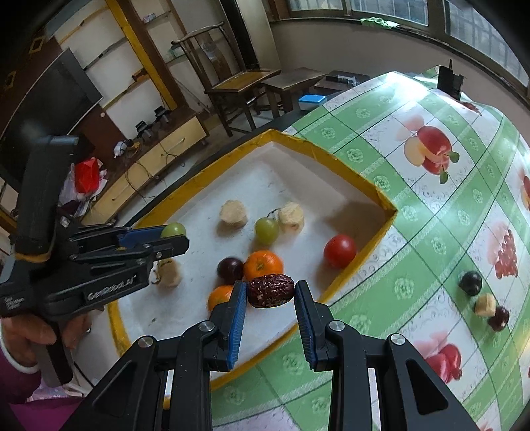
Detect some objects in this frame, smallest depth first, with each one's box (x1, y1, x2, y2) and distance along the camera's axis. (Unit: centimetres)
1. red tomato: [324, 234, 357, 268], 16.7 cm
2. dark purple grape: [217, 257, 244, 285], 18.6 cm
3. beige cut food chunk: [278, 202, 305, 233], 19.8 cm
4. beige cut food chunk: [220, 200, 248, 227], 21.9 cm
5. white tray with yellow rim: [108, 130, 397, 388], 24.8 cm
6. blue box: [298, 94, 327, 111], 28.8 cm
7. wooden stool: [314, 70, 370, 96], 86.6 cm
8. wooden stool: [262, 68, 325, 118], 96.9 cm
9. wooden chair: [172, 22, 281, 136], 107.0 cm

